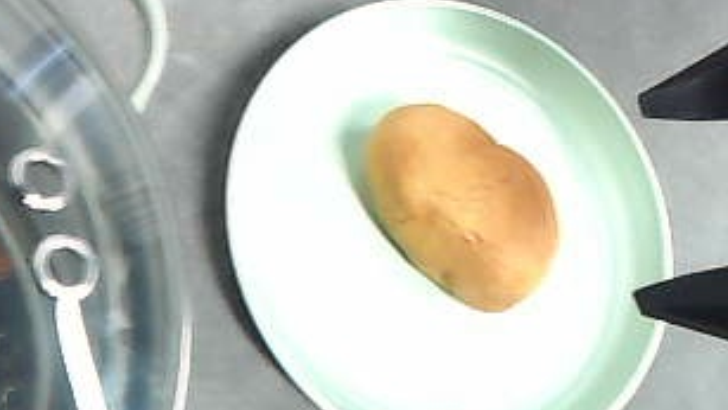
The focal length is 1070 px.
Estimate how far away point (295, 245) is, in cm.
44.7
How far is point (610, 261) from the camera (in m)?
0.492
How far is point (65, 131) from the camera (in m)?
0.279
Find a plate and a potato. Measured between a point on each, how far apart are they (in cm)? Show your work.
Plate: at (446, 385), depth ≈ 45.1 cm
Potato: at (468, 212), depth ≈ 42.3 cm
Difference across the image ≈ 7.1 cm
Depth difference = 45.1 − 42.3 = 2.8 cm
Distance = √(difference across the image² + depth difference²) = √(7.1² + 2.8²) = 7.6 cm
